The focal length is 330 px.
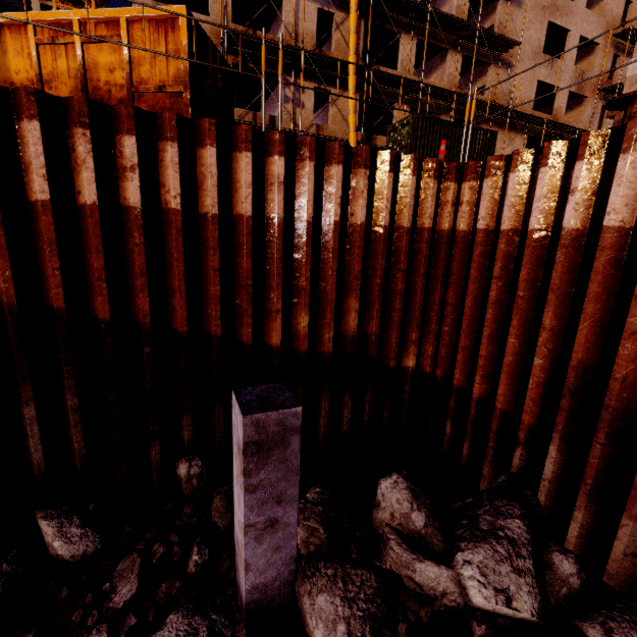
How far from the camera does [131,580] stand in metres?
4.15

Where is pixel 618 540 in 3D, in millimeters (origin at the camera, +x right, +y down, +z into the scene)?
(3927, 2912, 4299)

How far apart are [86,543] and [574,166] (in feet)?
27.4

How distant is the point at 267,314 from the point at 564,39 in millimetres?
39827

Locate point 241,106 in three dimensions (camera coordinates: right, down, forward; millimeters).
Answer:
(-5985, -16346, 25142)

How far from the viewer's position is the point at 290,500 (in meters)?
3.50

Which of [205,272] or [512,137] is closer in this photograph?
[205,272]

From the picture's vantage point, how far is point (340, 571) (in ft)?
11.9

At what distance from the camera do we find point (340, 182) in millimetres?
5431

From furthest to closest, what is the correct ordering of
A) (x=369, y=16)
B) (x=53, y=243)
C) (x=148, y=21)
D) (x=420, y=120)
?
(x=369, y=16) > (x=420, y=120) > (x=148, y=21) > (x=53, y=243)

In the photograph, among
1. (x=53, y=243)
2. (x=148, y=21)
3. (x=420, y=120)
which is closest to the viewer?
(x=53, y=243)

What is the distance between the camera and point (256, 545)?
11.3ft

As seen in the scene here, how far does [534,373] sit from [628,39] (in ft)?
135

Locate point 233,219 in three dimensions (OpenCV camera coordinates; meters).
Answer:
(-1.31, -1.53, 5.03)

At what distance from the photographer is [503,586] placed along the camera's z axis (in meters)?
3.53

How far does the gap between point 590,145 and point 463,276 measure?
273cm

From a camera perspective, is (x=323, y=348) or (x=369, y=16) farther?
(x=369, y=16)

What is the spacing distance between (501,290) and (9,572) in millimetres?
7966

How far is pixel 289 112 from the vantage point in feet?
64.5

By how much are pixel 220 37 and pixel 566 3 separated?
27.6 m

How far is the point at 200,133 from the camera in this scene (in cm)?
456

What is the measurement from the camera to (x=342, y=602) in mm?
3379

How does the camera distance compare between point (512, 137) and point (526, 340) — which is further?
point (512, 137)
